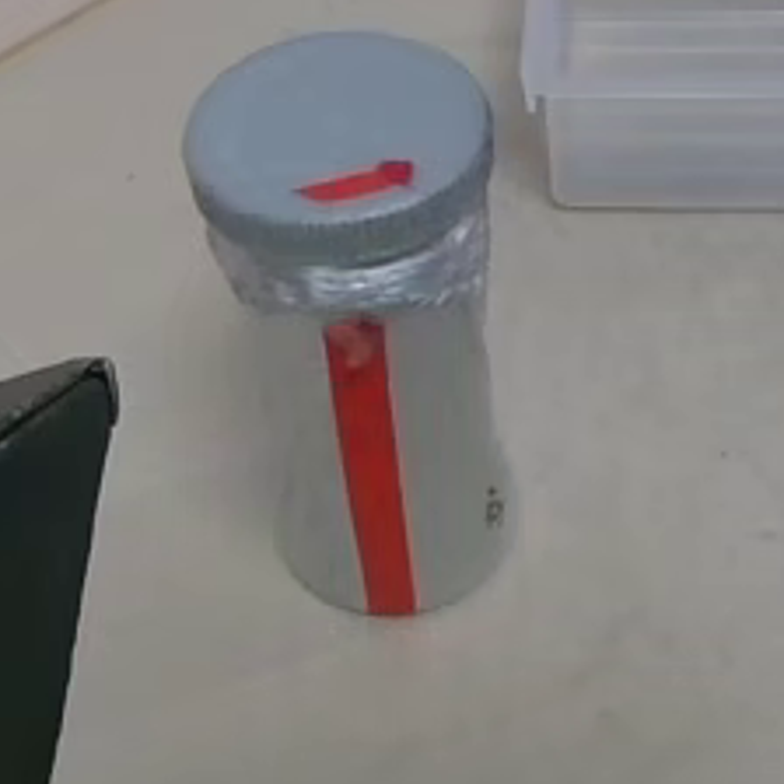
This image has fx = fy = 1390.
If the photo were a map with north at the top, would the grey lid be south of the red strip?
=> No
Using the usual image convention with the origin at the top-left corner, which has a greater row index: the red strip or the grey lid?
=> The red strip
